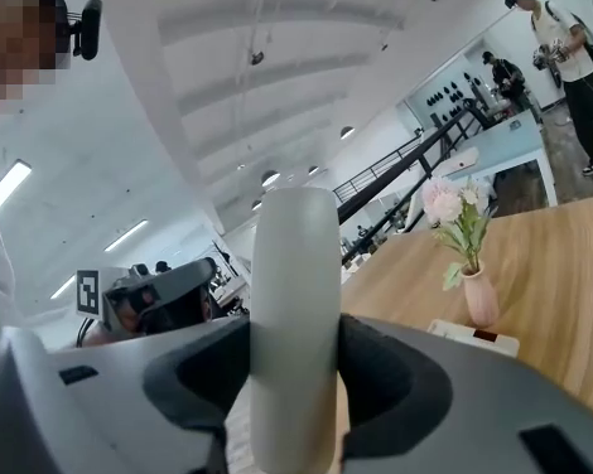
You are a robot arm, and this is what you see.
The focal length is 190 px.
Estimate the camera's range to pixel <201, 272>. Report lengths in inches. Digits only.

7.8

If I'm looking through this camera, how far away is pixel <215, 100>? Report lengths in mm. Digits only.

2889

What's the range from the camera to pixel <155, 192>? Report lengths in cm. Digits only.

405.2

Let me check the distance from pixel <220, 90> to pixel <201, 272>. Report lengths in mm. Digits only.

3882

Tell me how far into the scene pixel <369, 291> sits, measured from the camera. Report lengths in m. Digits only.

0.658

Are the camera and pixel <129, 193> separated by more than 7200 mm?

no

